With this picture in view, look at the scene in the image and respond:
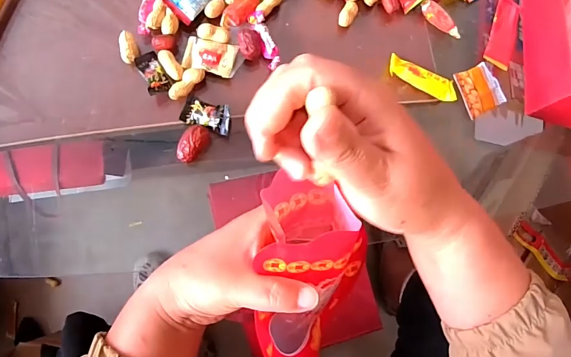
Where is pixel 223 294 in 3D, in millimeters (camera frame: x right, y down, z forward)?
(-40, 72, 246)

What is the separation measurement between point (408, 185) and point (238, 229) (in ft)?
0.42

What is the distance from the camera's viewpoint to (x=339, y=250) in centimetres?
24.1

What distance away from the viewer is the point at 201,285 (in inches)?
9.99

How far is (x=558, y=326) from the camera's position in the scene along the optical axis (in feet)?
0.75

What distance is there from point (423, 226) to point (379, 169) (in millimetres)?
47

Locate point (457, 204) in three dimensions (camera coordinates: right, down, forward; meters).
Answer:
(0.095, 0.015, 0.212)

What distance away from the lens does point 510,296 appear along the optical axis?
0.23 m

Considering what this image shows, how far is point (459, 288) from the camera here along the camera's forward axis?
24.0 cm

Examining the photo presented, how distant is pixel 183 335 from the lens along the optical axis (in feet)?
0.92

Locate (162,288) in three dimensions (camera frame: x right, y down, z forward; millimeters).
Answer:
(-88, 76, 268)

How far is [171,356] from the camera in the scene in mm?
274

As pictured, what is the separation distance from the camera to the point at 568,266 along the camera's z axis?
33.34 inches

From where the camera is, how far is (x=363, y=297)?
22.21 inches
